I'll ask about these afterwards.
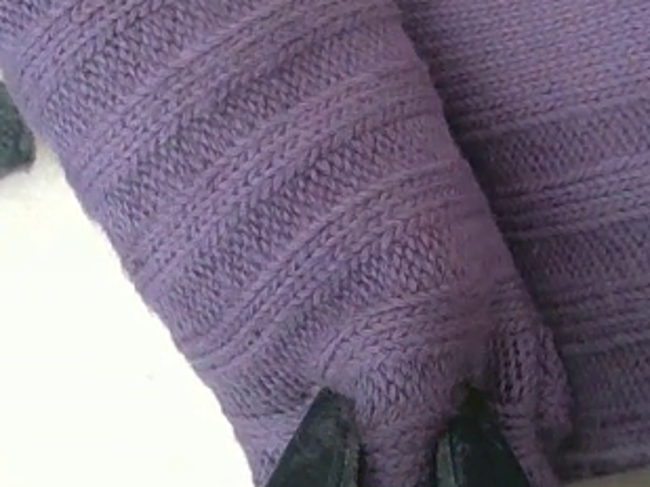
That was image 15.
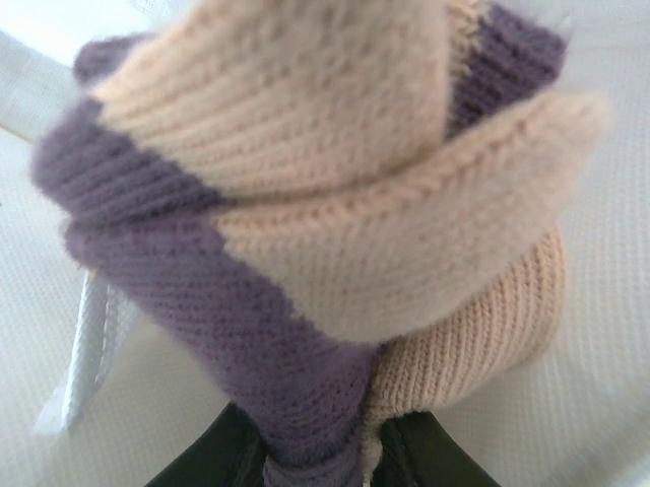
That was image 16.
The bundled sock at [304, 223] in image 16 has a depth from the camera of 5.5 cm.
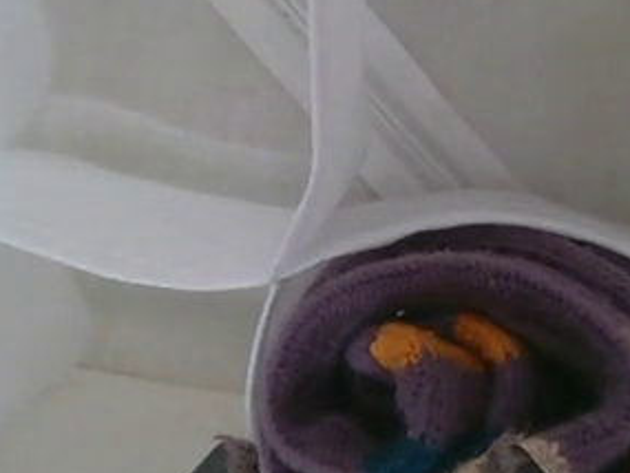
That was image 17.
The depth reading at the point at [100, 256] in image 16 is 5.9 cm.
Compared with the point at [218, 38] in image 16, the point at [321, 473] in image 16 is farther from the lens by 3.2 cm.
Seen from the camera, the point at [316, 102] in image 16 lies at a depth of 5.0 cm.
